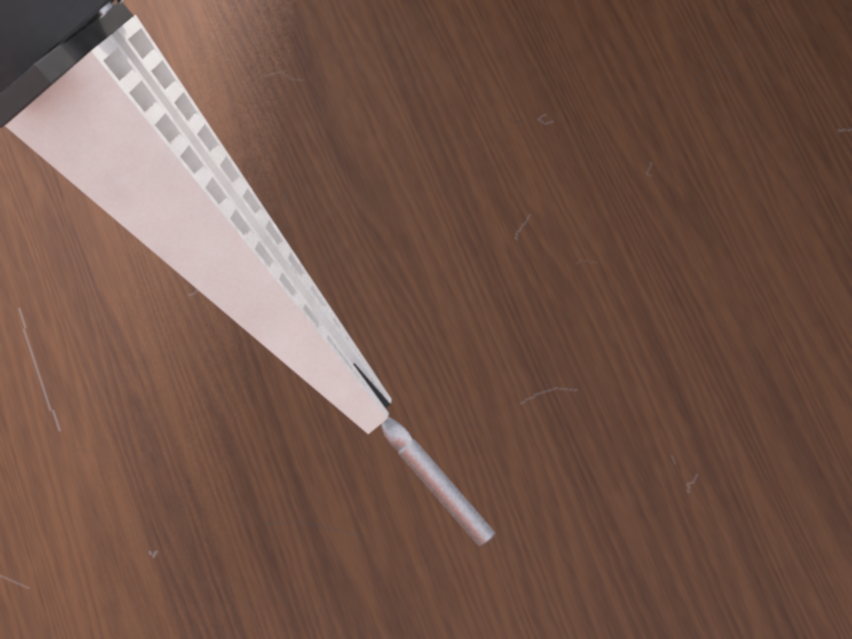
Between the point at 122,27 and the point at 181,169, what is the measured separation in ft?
0.18

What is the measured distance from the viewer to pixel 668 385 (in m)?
0.92

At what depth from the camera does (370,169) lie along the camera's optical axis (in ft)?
3.16

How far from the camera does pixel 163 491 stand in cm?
89.4

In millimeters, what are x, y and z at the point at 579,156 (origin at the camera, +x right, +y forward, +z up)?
(54, 967, 58)

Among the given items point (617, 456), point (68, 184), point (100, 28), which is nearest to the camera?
point (100, 28)

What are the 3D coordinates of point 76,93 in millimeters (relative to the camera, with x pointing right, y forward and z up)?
(-82, 642, 53)

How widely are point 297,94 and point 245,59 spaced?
25 millimetres

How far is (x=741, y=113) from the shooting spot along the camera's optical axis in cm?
97.7

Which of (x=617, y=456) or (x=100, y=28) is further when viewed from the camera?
(x=617, y=456)

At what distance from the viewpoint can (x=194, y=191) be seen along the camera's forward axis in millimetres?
655

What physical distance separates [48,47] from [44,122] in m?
0.02

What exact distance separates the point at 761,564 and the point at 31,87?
1.166 feet

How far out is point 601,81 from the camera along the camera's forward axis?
3.231 ft

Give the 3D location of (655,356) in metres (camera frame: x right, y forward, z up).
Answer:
(0.077, 0.921, -0.012)

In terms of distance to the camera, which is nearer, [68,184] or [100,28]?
[100,28]

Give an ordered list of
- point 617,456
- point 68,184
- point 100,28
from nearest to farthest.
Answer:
point 100,28
point 617,456
point 68,184

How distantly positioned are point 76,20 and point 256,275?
0.07m

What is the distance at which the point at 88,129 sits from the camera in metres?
0.65

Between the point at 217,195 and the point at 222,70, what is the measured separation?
1.052 feet

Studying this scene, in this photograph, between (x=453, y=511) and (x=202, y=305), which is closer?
(x=453, y=511)

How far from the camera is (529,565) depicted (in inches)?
34.59

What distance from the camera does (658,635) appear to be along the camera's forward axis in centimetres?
86.5
